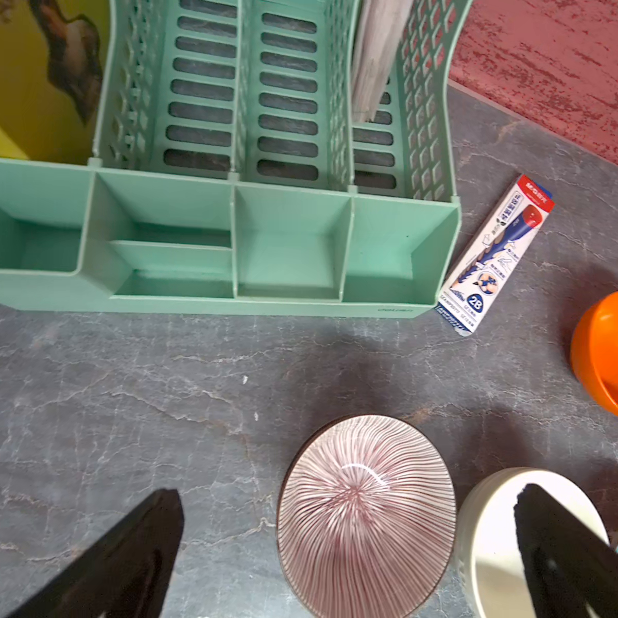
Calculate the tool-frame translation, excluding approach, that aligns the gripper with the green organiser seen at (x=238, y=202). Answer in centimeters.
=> Left by 7.2 centimeters and up by 4.1 centimeters
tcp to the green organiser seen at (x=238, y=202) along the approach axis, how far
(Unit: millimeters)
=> 174 millimeters
